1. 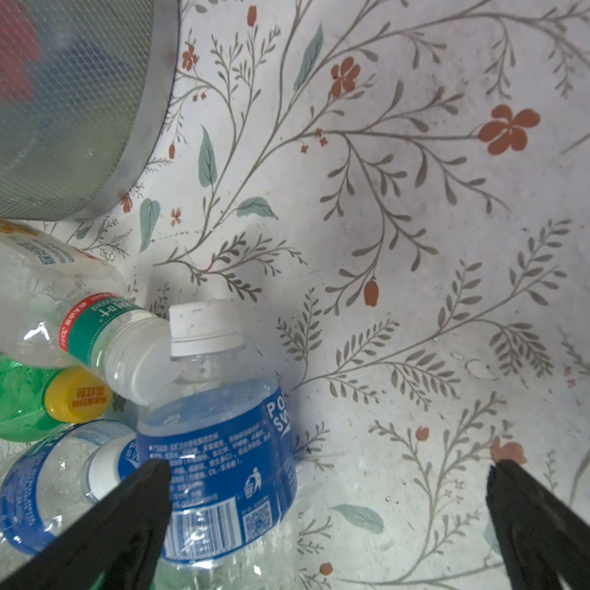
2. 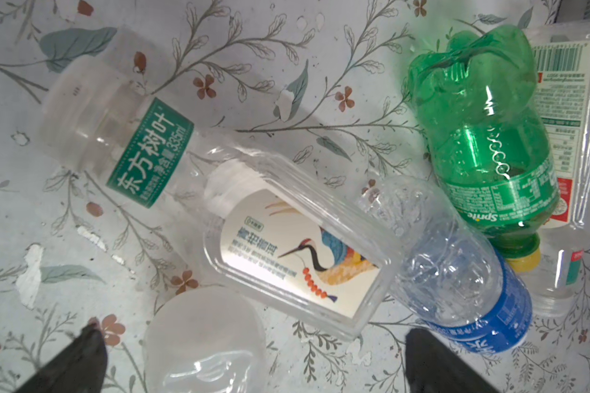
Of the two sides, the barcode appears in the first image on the left.
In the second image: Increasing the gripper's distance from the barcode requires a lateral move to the left.
